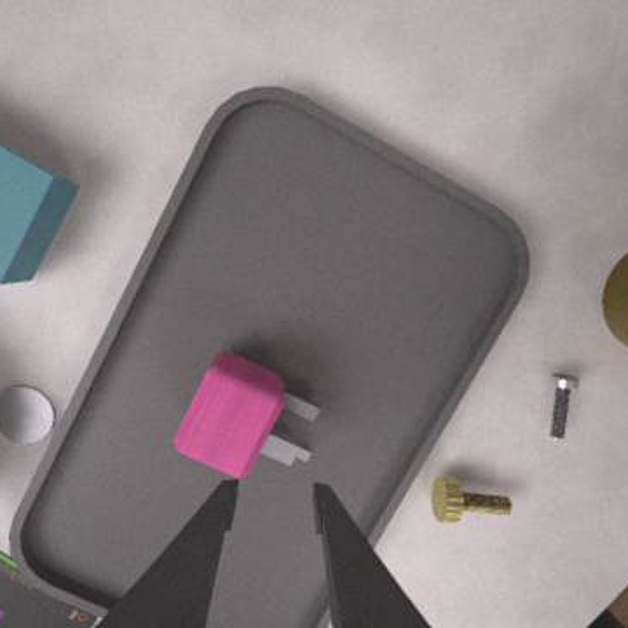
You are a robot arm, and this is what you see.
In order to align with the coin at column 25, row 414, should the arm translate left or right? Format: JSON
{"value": "left"}
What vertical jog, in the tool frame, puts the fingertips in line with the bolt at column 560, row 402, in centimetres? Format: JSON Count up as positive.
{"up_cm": 0.4}
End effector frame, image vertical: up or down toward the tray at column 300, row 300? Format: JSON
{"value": "up"}
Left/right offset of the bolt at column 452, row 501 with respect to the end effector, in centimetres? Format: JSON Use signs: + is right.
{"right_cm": 7.4}
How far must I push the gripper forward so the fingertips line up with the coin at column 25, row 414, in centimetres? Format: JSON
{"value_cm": 6.7}
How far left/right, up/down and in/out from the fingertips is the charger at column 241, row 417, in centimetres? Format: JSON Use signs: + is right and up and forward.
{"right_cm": -1.3, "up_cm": 0.9, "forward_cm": 3.6}
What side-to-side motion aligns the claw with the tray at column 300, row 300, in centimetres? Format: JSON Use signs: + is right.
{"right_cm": 0.9}
